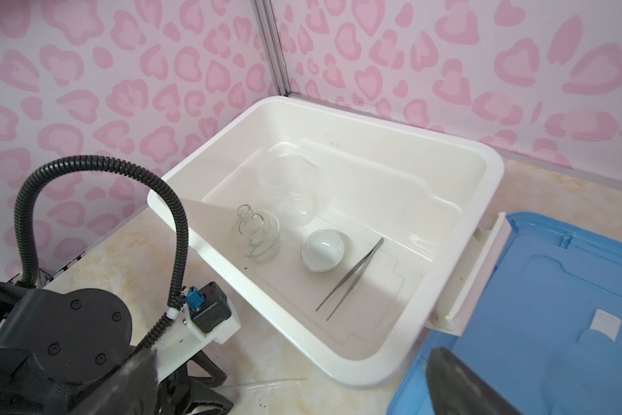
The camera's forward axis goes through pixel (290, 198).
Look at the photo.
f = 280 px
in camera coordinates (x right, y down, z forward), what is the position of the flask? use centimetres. -5.1, 4.4, 42.3
